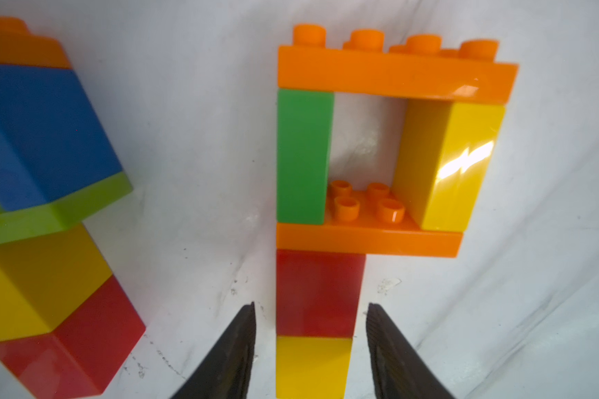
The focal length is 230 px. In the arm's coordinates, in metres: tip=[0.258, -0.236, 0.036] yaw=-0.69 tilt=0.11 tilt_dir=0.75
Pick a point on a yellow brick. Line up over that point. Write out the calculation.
Yellow brick: at (312, 359)
Spot straight below the gripper: (312, 318)
Offset right in the picture: about -0.001 m
Offset up in the picture: about -0.019 m
Picture right, in the arm's axes = (cos(yaw), sin(yaw)) = (cos(-0.69), sin(-0.69)) = (0.771, -0.637)
Picture up, in the arm's axes = (-sin(yaw), cos(yaw)) = (0.637, 0.771)
Move = offset right * picture right + offset up * picture up = -0.001 * (0.771, -0.637) + (-0.019) * (0.637, 0.771) = (-0.013, -0.014) m
Target = tip + move = (0.258, -0.236) + (-0.013, -0.014) = (0.245, -0.250) m
Distance to move = sqrt((-0.013)^2 + (-0.014)^2) = 0.019 m
Lined up to begin with (within 0.02 m)? 0.019 < 0.02, so yes
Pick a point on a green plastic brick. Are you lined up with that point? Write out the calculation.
Green plastic brick: at (52, 217)
Spot straight below the gripper: (312, 318)
Offset right in the picture: about -0.086 m
Offset up in the picture: about 0.046 m
Picture right, in the arm's axes = (cos(yaw), sin(yaw)) = (cos(-0.69), sin(-0.69)) = (0.771, -0.637)
Picture up, in the arm's axes = (-sin(yaw), cos(yaw)) = (0.637, 0.771)
Move = offset right * picture right + offset up * picture up = -0.086 * (0.771, -0.637) + 0.046 * (0.637, 0.771) = (-0.037, 0.090) m
Target = tip + move = (0.258, -0.236) + (-0.037, 0.090) = (0.221, -0.146) m
Distance to move = sqrt((-0.037)^2 + 0.090^2) = 0.097 m
Lined up (within 0.02 m)? 0.097 >= 0.02, so no
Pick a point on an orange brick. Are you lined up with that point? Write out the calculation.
Orange brick: at (367, 234)
Spot straight below the gripper: (312, 318)
Offset right in the picture: about 0.018 m
Offset up in the picture: about 0.039 m
Picture right, in the arm's axes = (cos(yaw), sin(yaw)) = (cos(-0.69), sin(-0.69)) = (0.771, -0.637)
Picture up, in the arm's axes = (-sin(yaw), cos(yaw)) = (0.637, 0.771)
Move = offset right * picture right + offset up * picture up = 0.018 * (0.771, -0.637) + 0.039 * (0.637, 0.771) = (0.039, 0.019) m
Target = tip + move = (0.258, -0.236) + (0.039, 0.019) = (0.297, -0.217) m
Distance to move = sqrt(0.039^2 + 0.019^2) = 0.043 m
Lined up (within 0.02 m)? 0.043 >= 0.02, so no
